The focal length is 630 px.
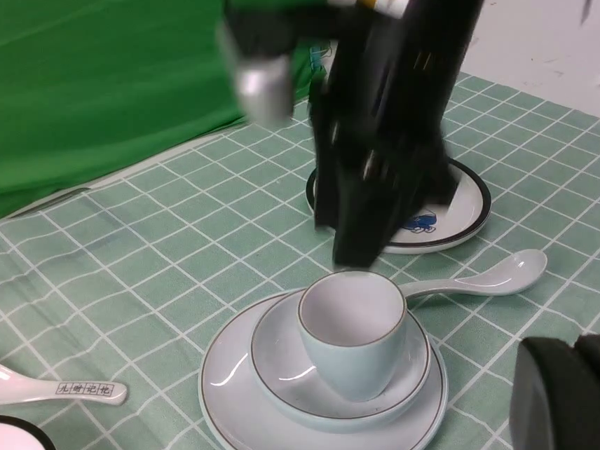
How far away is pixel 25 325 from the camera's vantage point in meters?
0.53

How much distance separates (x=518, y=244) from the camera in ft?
2.05

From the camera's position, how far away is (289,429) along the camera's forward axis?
436mm

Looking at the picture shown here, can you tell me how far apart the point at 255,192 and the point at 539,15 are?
0.80m

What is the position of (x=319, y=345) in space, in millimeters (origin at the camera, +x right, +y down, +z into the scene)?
(13, 78, 405)

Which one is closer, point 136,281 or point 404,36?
point 404,36

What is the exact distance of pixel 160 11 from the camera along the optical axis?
70.9 cm

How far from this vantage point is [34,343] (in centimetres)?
51.9

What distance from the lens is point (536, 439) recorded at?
100 millimetres

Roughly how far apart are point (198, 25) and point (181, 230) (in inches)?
10.36

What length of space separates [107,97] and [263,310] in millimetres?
333

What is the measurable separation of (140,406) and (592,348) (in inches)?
16.27

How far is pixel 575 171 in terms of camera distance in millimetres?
740

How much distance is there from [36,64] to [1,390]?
0.33 metres

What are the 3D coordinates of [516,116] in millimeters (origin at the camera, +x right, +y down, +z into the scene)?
(295, -149, 855)

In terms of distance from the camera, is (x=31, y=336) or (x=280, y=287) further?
(x=280, y=287)

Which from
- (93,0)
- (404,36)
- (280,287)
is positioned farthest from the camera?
(93,0)

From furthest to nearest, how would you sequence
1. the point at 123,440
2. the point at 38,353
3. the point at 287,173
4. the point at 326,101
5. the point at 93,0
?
the point at 287,173 > the point at 93,0 > the point at 38,353 > the point at 123,440 > the point at 326,101

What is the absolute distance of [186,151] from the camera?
0.77 m

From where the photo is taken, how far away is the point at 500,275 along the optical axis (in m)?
0.57

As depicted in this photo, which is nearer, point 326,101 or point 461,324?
point 326,101

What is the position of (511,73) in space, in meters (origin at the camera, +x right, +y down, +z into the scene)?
(0.327, -0.234, 0.972)

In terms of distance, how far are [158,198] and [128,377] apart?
0.25 metres
